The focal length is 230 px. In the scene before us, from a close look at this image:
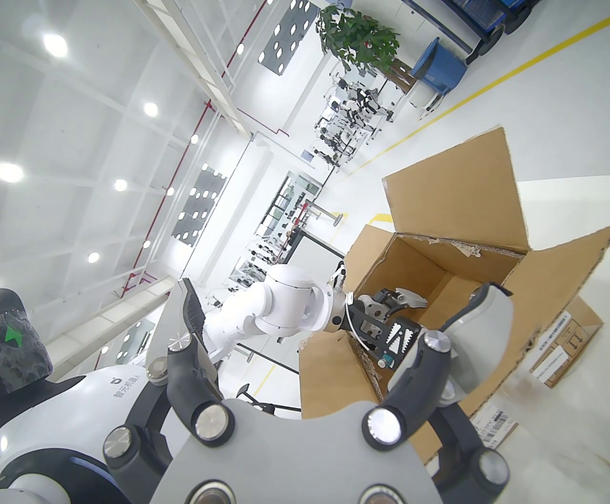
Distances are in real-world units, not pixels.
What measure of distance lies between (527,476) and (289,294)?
1.195 ft

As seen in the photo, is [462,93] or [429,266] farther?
[462,93]

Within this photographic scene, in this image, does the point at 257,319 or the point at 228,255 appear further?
the point at 228,255

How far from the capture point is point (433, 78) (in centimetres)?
256.1

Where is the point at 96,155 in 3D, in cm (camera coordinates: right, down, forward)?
(-293.4, -146.8, 322.1)

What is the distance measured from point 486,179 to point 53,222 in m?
4.64

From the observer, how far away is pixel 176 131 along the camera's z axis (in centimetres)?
441.2

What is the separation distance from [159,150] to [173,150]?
0.37 meters

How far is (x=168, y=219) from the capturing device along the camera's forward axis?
5.31 m

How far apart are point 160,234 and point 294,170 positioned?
3.43m

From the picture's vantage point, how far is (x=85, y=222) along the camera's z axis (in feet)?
11.62

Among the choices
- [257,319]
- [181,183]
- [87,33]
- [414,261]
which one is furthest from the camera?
[181,183]

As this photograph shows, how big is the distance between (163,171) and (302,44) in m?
3.87

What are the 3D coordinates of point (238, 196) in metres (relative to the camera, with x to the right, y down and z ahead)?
(-1.376, -1.324, 5.354)

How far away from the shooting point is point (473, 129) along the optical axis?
6.059 ft

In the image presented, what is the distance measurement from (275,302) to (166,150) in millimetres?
5262

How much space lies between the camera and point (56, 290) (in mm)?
3575

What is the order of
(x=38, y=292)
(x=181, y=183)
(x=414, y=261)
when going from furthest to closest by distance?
(x=181, y=183), (x=38, y=292), (x=414, y=261)

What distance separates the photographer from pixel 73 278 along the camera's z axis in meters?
3.78

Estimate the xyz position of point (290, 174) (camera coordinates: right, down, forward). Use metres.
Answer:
(-0.171, -1.808, 5.219)

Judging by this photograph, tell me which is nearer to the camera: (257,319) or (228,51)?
(257,319)

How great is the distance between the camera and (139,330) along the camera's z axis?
16.859 feet

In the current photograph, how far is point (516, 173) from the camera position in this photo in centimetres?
124.2
